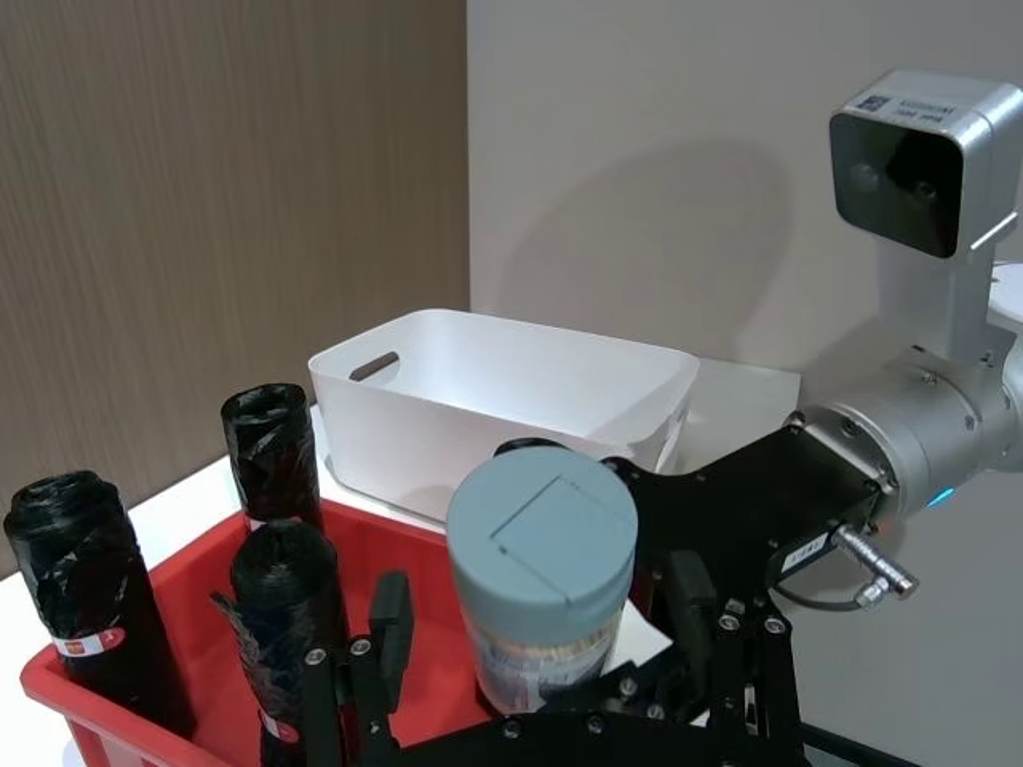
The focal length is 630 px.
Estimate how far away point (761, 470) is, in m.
0.23
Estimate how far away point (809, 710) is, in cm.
99.2
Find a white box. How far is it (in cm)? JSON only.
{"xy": [528, 371], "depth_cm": 64.2}
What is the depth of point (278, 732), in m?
0.24
